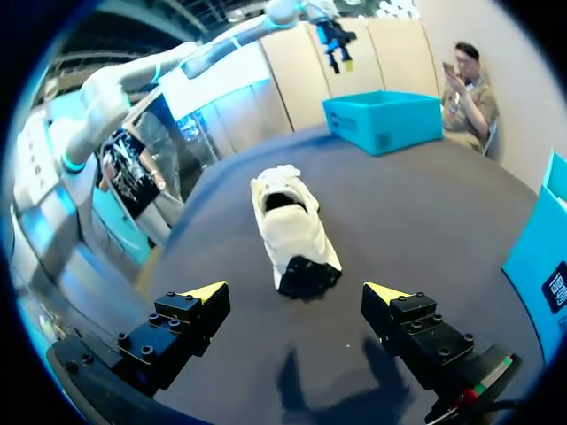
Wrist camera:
Of point (381, 359) and point (230, 76), the lower depth value goes to point (381, 359).
Relative to the camera, point (213, 99) sits at a depth of 55.9in.
The distance separating point (213, 99) and point (217, 239) is roughly 67.4in.
